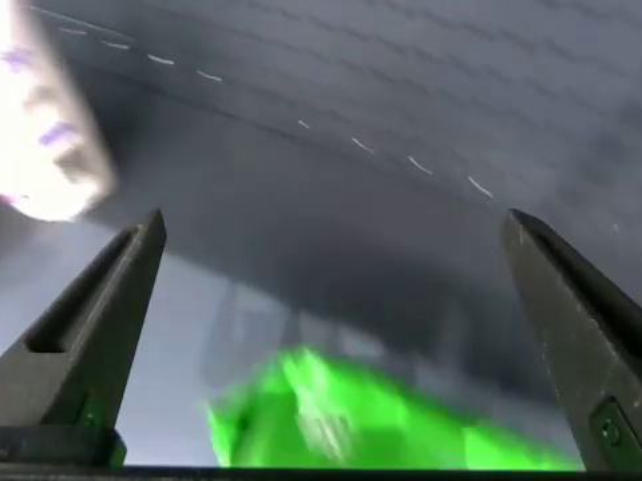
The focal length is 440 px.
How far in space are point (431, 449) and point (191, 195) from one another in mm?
250

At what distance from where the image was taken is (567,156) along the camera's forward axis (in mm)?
303

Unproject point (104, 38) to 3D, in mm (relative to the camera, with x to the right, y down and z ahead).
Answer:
(-192, -180, 378)

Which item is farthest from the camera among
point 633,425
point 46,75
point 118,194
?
point 118,194

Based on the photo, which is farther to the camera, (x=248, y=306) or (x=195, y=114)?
(x=195, y=114)

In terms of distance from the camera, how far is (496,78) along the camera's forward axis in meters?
0.279

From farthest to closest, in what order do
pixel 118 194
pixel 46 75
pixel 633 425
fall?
1. pixel 118 194
2. pixel 46 75
3. pixel 633 425

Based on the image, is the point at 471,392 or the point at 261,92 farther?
the point at 261,92

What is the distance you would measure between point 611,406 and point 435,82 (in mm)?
257

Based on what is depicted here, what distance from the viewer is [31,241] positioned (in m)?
0.302

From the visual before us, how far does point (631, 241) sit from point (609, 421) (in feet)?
1.017

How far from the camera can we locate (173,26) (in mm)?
347

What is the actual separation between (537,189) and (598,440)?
0.915ft

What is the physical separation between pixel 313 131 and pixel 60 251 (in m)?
0.215

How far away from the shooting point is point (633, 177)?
29.7 centimetres

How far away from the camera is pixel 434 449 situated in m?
0.159

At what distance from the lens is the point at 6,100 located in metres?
0.243

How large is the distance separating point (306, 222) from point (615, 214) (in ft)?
0.726

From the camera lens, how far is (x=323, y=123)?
0.360 m

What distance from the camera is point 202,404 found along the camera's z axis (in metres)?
0.255

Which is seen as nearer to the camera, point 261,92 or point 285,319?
point 285,319

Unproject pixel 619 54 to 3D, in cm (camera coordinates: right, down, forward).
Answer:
(16.1, -10.1, 24.5)

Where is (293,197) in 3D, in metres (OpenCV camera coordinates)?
(-0.022, -0.033, 0.343)
